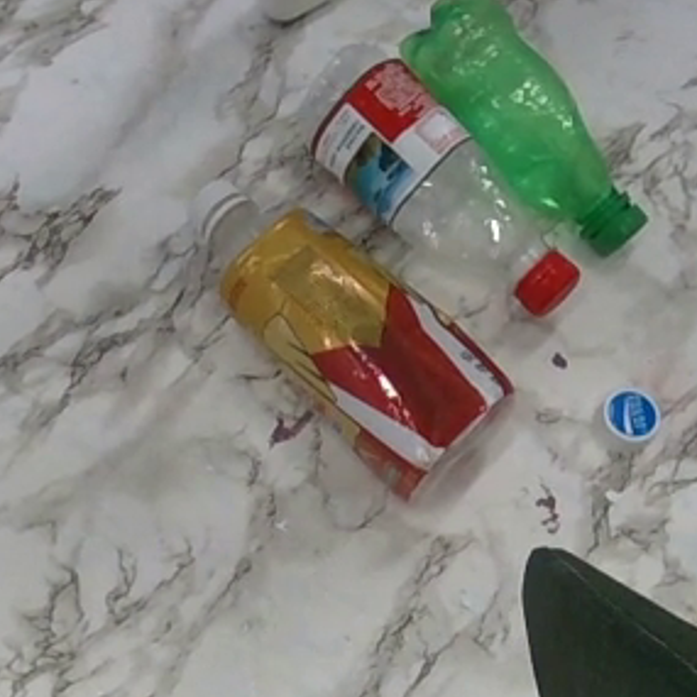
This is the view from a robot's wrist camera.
Where would you grab the round blue-white cap at 629,412, its right or left side, to pull it in toward the middle of the image?

Left.

If someone who confuses left with right were asked to point at the object on the right here, which would they point at, the round blue-white cap at 629,412 or the bottle at 473,57?

The bottle.

If the bottle at 473,57 were knocked straight sideways toward the closer of the photo's left and right edges, which edge would it head for, left or right?

Right.

